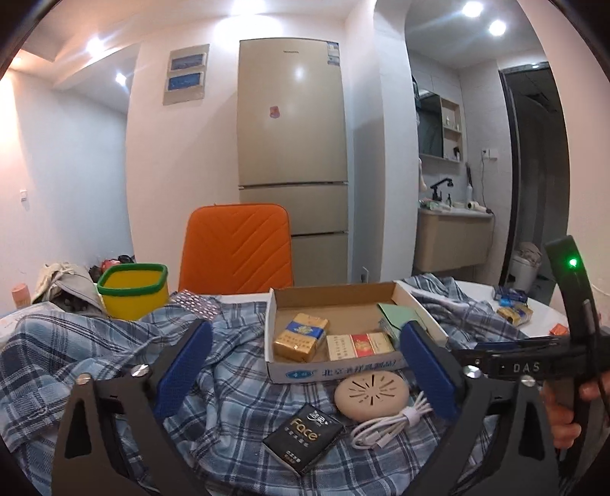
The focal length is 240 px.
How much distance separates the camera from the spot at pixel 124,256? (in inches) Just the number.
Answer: 92.1
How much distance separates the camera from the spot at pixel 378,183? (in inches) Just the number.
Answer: 51.0
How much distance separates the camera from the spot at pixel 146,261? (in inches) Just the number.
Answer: 59.6
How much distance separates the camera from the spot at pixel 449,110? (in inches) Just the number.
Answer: 61.0
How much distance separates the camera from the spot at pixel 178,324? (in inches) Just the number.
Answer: 12.4
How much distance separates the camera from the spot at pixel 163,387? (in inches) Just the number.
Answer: 2.4
